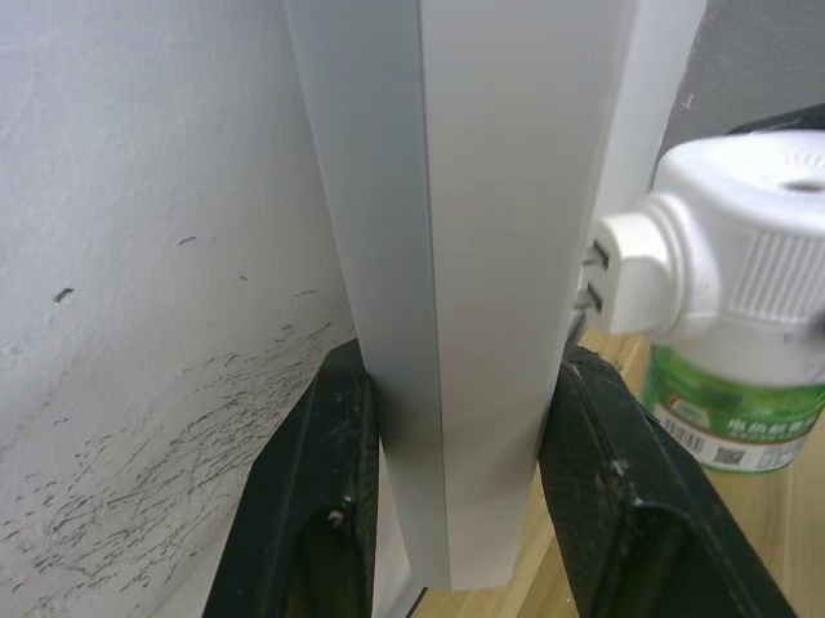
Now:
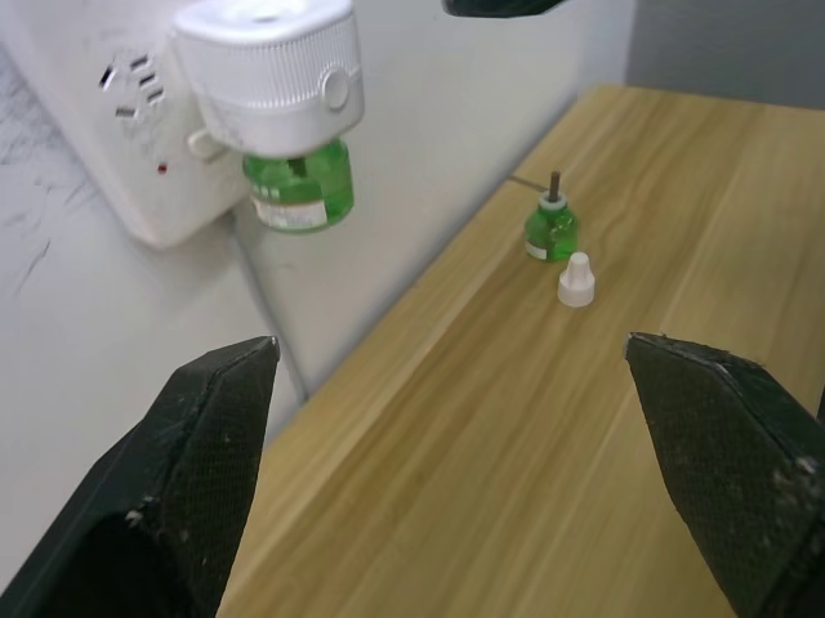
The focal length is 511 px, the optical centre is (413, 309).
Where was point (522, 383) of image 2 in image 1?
out of view
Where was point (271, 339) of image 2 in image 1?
on the gripper
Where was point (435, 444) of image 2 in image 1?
out of view
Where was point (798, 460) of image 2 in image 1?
on the gripper
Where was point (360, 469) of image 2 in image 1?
out of view
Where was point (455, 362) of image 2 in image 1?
out of view
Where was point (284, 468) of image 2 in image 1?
out of view
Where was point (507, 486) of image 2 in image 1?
out of view
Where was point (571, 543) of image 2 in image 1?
out of view
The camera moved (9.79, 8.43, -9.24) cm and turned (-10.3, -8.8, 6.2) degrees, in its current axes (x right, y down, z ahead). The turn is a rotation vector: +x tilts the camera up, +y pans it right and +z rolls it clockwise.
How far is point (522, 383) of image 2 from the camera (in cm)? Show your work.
Same point in image 1: out of view, so can't triangulate
Depth by eye ≈ 37.3 cm
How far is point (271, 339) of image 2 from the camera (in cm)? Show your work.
Same point in image 1: it moves with the camera, so can't triangulate
Depth by eye ≈ 9.8 cm
